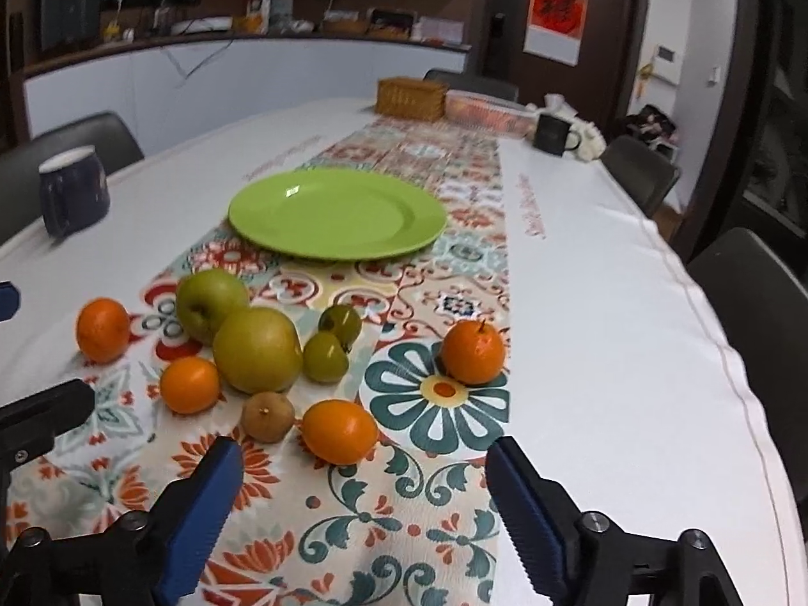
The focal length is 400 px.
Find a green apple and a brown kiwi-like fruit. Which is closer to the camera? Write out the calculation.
Green apple: at (211, 295), depth ≈ 22.2 cm
Brown kiwi-like fruit: at (268, 413), depth ≈ 18.4 cm
Compare the depths: 18.4 < 22.2
Closer to the camera: brown kiwi-like fruit
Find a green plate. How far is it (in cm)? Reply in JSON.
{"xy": [314, 214], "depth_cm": 39.1}
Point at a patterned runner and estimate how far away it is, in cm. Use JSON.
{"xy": [342, 598], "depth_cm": 14.1}
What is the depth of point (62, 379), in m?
0.209
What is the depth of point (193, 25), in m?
1.016
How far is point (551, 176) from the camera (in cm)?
64.7
